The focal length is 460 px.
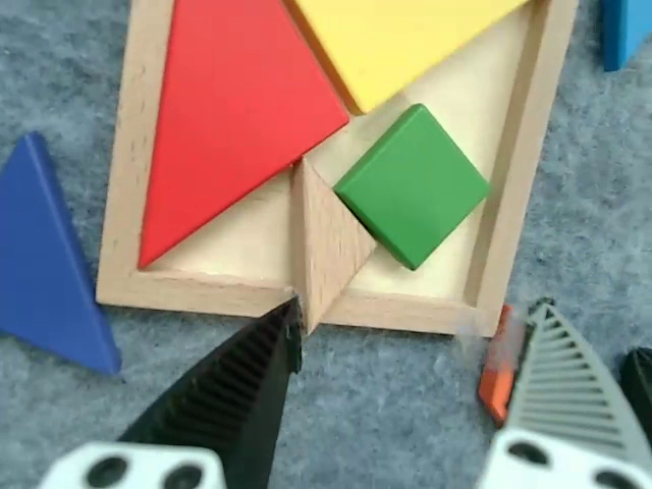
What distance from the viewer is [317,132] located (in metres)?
0.125

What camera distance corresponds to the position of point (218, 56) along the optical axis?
4.59 inches

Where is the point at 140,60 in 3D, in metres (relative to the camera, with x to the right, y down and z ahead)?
(-0.045, -0.045, 0.113)

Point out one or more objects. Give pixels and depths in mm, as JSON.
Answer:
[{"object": "plain wood triangle", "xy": [326, 246], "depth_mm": 131}, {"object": "small blue triangle", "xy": [627, 31], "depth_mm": 143}, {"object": "large blue triangle", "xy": [46, 265], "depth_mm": 114}, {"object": "yellow triangle", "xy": [397, 42], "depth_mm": 126}, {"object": "green square", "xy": [413, 185], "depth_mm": 134}, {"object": "red triangle", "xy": [229, 113], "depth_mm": 119}]

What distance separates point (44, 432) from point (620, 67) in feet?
0.675

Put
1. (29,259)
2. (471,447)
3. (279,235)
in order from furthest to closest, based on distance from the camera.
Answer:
(471,447) → (279,235) → (29,259)

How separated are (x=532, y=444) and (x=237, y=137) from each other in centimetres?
9.4

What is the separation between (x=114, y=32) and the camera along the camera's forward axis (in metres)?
0.119

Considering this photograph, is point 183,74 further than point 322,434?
No

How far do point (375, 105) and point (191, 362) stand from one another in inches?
3.59

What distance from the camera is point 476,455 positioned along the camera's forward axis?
0.548 ft

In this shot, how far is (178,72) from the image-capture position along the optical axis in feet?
0.377

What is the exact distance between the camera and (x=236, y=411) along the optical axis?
0.089 metres

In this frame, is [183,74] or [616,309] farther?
[616,309]

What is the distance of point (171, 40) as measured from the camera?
0.373 ft

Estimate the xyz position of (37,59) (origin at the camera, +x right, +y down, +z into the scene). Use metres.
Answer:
(-0.072, -0.046, 0.115)

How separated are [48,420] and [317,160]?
0.346 ft

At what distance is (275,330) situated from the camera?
11.7 centimetres
